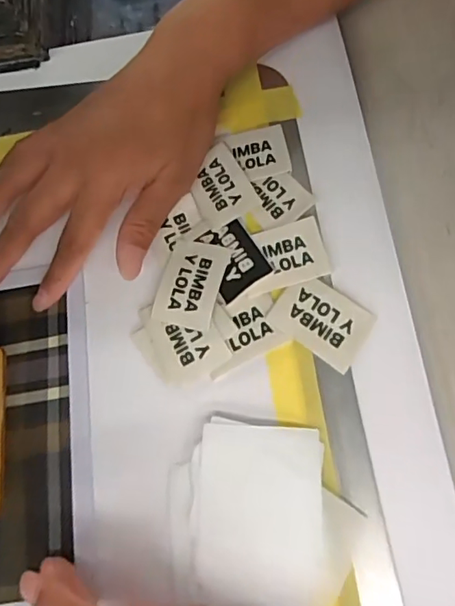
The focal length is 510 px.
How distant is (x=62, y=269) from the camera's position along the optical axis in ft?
0.951

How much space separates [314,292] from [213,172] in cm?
9.2

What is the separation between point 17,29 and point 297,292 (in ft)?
0.775

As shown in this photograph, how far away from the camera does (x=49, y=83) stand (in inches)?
13.22

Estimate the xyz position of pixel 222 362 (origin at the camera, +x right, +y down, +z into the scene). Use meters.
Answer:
(-0.003, 0.029, 0.287)

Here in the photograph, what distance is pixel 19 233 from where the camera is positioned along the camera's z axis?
285 mm

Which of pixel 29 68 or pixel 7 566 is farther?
pixel 29 68

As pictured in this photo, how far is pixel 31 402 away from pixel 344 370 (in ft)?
0.556

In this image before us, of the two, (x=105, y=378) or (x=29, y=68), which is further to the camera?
(x=29, y=68)

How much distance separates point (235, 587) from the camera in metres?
0.268

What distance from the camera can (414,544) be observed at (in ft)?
0.887

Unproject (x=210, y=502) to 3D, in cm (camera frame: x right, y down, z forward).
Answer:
(-0.8, 9.1, 27.3)

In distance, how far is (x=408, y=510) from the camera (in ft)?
0.896

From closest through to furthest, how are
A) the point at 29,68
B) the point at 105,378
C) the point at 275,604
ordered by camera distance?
the point at 275,604
the point at 105,378
the point at 29,68

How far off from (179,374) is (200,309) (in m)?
0.036

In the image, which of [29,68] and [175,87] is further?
[29,68]

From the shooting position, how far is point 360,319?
282 mm

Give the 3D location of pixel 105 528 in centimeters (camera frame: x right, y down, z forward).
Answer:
(-6.0, 10.6, 28.4)

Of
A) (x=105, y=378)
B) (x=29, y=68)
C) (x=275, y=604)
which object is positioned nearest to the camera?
(x=275, y=604)

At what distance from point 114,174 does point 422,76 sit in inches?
8.64

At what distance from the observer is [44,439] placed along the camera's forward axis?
0.295 meters

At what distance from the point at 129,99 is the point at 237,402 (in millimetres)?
173

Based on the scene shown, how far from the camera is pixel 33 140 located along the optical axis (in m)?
0.287
